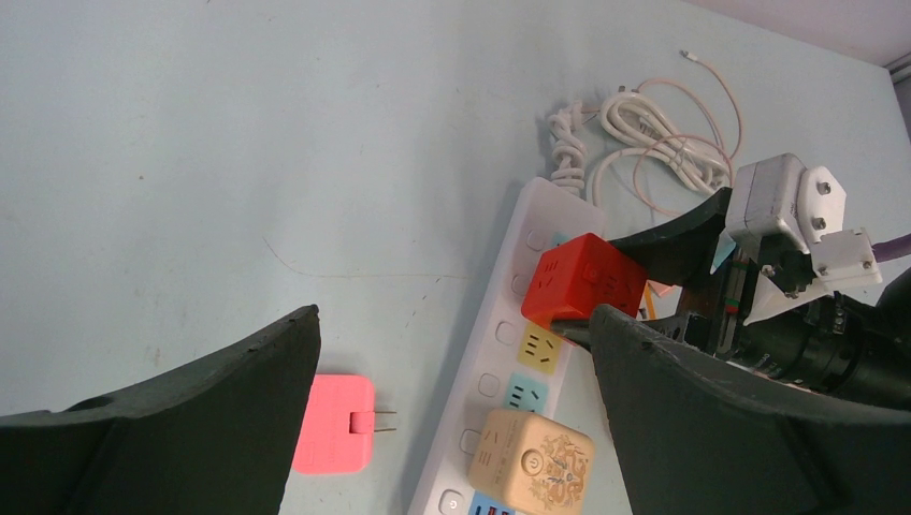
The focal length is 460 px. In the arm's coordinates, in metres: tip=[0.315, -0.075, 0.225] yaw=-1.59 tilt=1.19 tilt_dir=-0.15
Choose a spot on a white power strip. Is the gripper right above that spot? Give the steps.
White power strip: at (510, 374)
Spot straight below the gripper: (364, 365)
Gap right in the picture ≈ 0.107 m
Gap up in the picture ≈ -0.007 m
Picture right, in the arm's axes = (cos(yaw), sin(yaw)) = (cos(-1.59), sin(-1.59)) = (-0.019, -1.000)
Picture up, in the arm's axes = (-sin(yaw), cos(yaw)) = (1.000, -0.019)
Move = gap right · picture right + gap up · picture up = 0.107 · (-0.019, -1.000) + (-0.007) · (1.000, -0.019) = (-0.009, -0.107) m
New position = tip + move = (0.315, -0.075) + (-0.009, -0.107) = (0.306, -0.182) m
Distance to move = √((-0.009)² + (-0.107)²) = 0.107 m
Lined up (within 0.02 m)? 0.107 ≥ 0.02, so no
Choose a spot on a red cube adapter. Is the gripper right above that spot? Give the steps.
Red cube adapter: at (587, 274)
Spot straight below the gripper: (364, 365)
Gap right in the picture ≈ 0.134 m
Gap up in the picture ≈ 0.057 m
Picture right, in the arm's axes = (cos(yaw), sin(yaw)) = (cos(-1.59), sin(-1.59)) = (-0.019, -1.000)
Picture up, in the arm's axes = (-sin(yaw), cos(yaw)) = (1.000, -0.019)
Move = gap right · picture right + gap up · picture up = 0.134 · (-0.019, -1.000) + 0.057 · (1.000, -0.019) = (0.054, -0.135) m
New position = tip + move = (0.315, -0.075) + (0.054, -0.135) = (0.369, -0.210) m
Distance to move = √(0.054² + (-0.135)²) = 0.145 m
Lined up (within 0.02 m)? 0.145 ≥ 0.02, so no
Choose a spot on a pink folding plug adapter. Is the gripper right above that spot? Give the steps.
Pink folding plug adapter: at (333, 451)
Spot straight below the gripper: (364, 365)
Gap right in the picture ≈ -0.020 m
Gap up in the picture ≈ -0.058 m
Picture right, in the arm's axes = (cos(yaw), sin(yaw)) = (cos(-1.59), sin(-1.59)) = (-0.019, -1.000)
Picture up, in the arm's axes = (-sin(yaw), cos(yaw)) = (1.000, -0.019)
Move = gap right · picture right + gap up · picture up = -0.020 · (-0.019, -1.000) + (-0.058) · (1.000, -0.019) = (-0.058, 0.021) m
New position = tip + move = (0.315, -0.075) + (-0.058, 0.021) = (0.257, -0.054) m
Distance to move = √((-0.058)² + 0.021²) = 0.062 m
Lined up (within 0.02 m)? 0.062 ≥ 0.02, so no
